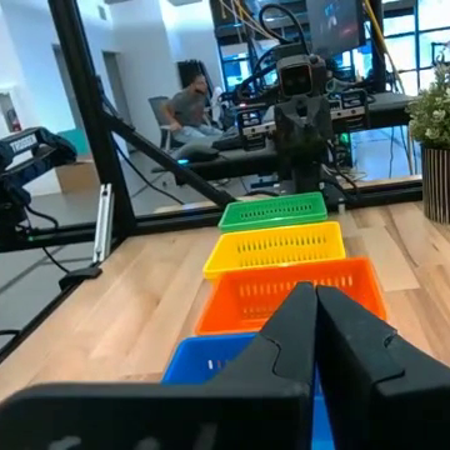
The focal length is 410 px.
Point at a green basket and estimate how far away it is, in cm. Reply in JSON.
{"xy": [248, 213], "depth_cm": 61.7}
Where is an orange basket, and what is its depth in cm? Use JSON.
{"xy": [250, 291], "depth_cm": 43.8}
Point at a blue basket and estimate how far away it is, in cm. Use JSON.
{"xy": [203, 355], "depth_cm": 31.2}
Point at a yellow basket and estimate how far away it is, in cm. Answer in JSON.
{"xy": [284, 245], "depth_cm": 54.3}
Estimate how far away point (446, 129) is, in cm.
55.2
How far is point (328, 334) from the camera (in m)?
0.088
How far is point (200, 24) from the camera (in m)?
4.294
